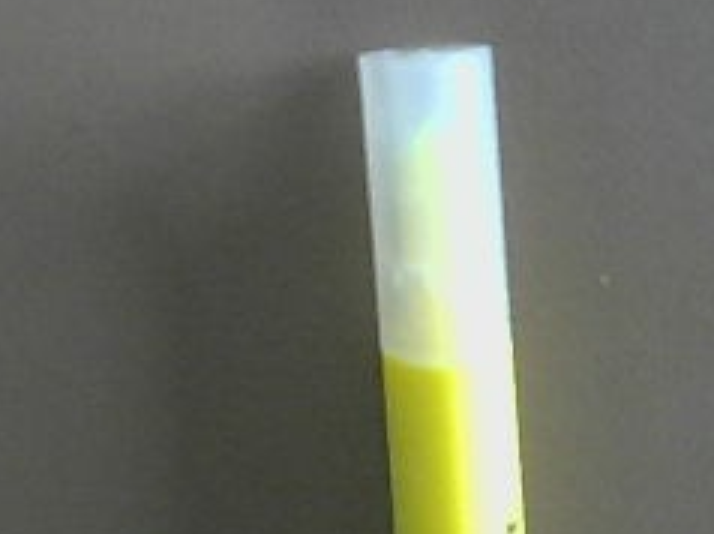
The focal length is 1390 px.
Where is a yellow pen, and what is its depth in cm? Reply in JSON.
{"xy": [424, 94], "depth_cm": 15.7}
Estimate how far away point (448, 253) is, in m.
0.16
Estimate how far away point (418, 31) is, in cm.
16.8
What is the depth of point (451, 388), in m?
0.16
